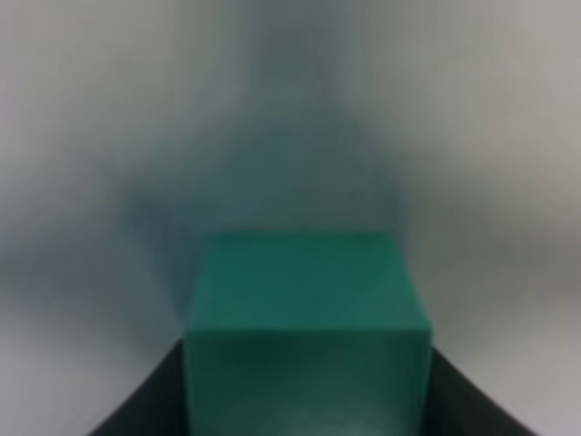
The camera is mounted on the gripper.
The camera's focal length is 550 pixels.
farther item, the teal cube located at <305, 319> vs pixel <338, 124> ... Pixel <338, 124>.
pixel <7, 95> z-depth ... 0.12 m.
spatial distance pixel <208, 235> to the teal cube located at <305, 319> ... 0.04 m.
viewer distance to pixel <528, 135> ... 0.12 m.
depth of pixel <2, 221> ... 0.13 m.
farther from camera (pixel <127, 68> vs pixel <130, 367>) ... Pixel <130, 367>.
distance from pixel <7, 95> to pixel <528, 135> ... 0.11 m.
